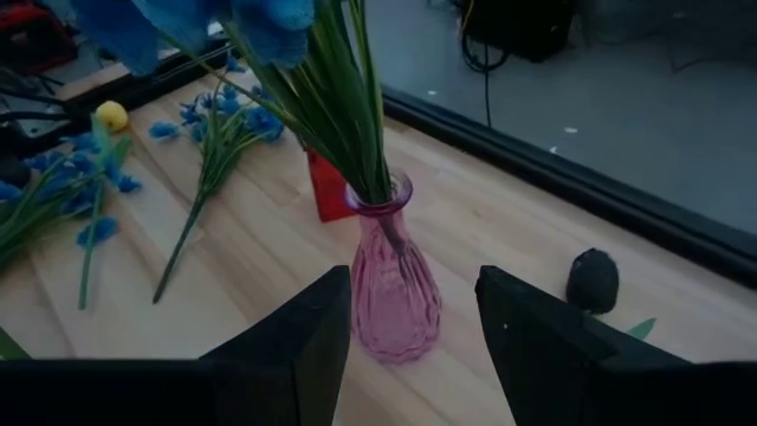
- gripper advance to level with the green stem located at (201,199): 11.0 inches.
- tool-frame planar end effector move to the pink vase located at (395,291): Left: 0.1 inches, down: 2.8 inches.
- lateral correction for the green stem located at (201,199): Left.
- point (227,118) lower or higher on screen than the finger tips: Higher.
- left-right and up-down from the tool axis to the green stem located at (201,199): Left: 7.8 inches, down: 2.7 inches.
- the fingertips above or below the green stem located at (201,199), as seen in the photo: Below.
